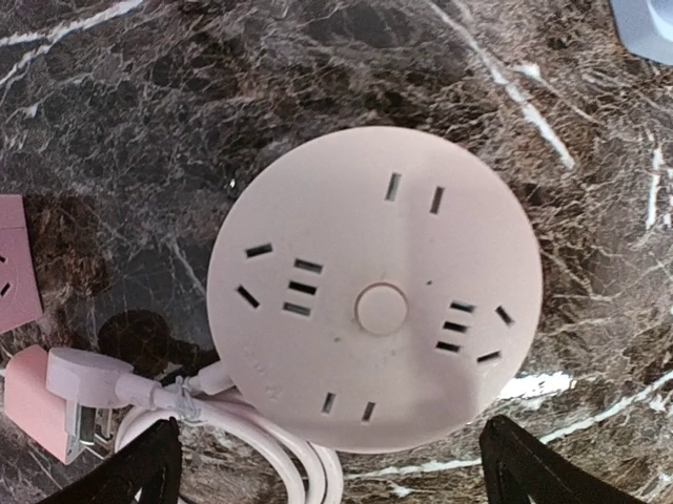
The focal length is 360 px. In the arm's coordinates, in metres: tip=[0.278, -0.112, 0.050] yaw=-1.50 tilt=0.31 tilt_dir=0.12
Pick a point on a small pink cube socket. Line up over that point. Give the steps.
Small pink cube socket: pixel (19, 296)
Where the gripper would land: (336, 423)
Error right in the picture ~ -0.139 m
Error up in the picture ~ 0.035 m
Picture right, in the arm's axes = (cos(yaw), sin(yaw)) = (cos(-1.50), sin(-1.50)) = (0.071, -0.997)
Picture up, in the arm's axes = (-sin(yaw), cos(yaw)) = (0.997, 0.071)
Move = error right * picture right + error up * picture up = -0.139 * (0.071, -0.997) + 0.035 * (0.997, 0.071) = (0.025, 0.141) m
New position = tip + move = (0.278, -0.112) + (0.025, 0.141) = (0.303, 0.029) m
Distance to move = sqrt(0.025**2 + 0.141**2) = 0.143 m
Lined up already (within 0.02 m)? 0.143 >= 0.02, so no
